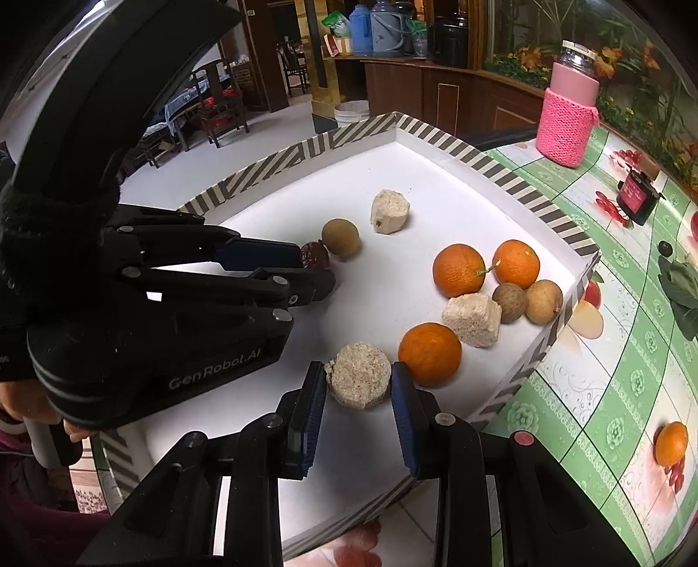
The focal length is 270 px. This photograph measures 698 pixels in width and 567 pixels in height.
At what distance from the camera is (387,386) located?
0.111 m

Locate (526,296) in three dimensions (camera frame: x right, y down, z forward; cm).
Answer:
(10.0, -0.2, 13.5)

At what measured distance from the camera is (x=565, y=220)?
0.142m

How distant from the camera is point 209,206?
0.177 m

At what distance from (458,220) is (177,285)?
0.183 metres

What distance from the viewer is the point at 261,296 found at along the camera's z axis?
0.318 feet

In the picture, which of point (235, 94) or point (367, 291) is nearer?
point (367, 291)

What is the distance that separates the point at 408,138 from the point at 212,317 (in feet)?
0.805

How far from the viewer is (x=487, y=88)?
2.681 feet

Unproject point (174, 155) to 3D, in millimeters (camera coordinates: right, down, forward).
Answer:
(-2301, -1829, 2457)

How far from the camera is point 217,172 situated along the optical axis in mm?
1875

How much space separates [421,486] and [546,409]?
83mm

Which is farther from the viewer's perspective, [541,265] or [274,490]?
[541,265]

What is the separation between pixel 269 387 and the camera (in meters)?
0.133

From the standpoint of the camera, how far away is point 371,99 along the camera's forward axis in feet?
4.048

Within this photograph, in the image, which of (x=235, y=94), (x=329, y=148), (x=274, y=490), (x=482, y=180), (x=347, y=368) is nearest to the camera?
(x=274, y=490)

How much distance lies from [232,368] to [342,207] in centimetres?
15.6

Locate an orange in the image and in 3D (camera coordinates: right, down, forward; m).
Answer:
(430, 353), at (0.033, 0.024, 0.115)
